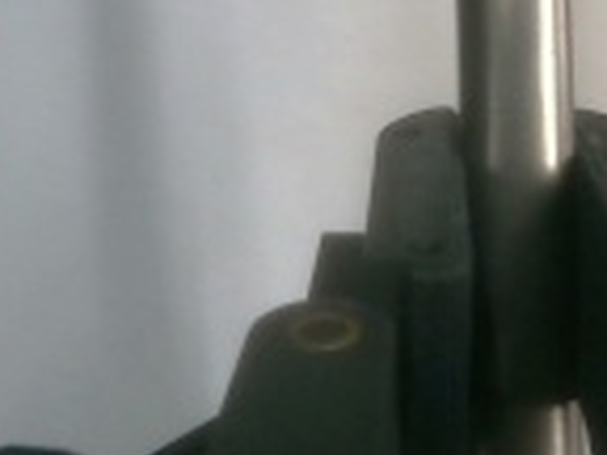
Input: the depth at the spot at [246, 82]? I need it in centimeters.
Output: Around 17.4 centimeters
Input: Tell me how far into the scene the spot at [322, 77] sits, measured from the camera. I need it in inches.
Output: Around 7.0 inches
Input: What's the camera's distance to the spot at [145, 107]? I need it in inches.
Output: Around 6.7 inches
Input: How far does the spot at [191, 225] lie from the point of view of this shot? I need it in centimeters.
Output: Around 16.8 centimeters
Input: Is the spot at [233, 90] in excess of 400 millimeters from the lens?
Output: No
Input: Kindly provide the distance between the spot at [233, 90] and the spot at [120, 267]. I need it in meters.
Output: Around 0.038 meters
